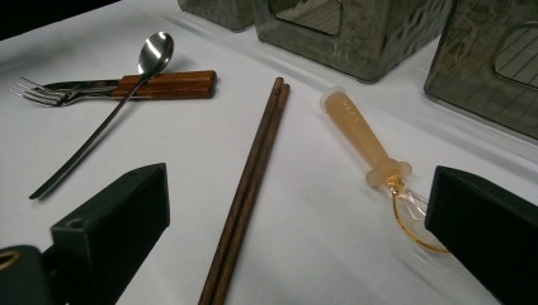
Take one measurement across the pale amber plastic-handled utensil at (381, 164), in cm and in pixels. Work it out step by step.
Real size ≈ 12.6 cm
Edge pixels: (327, 92), (447, 252)
Apparent size = sqrt((447 - 327)^2 + (252 - 92)^2) = 200 px
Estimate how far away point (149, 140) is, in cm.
21.5
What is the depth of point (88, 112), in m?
0.254
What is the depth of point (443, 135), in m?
0.177
